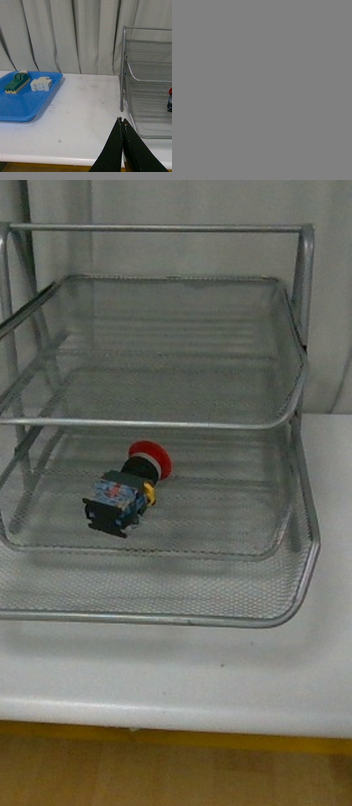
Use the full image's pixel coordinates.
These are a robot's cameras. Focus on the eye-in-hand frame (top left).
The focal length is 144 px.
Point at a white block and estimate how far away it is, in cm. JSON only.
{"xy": [41, 84], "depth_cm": 58.2}
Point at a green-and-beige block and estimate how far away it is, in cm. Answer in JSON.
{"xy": [16, 81], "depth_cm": 60.0}
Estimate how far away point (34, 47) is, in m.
0.659
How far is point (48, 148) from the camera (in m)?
0.369
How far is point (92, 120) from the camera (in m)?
0.462
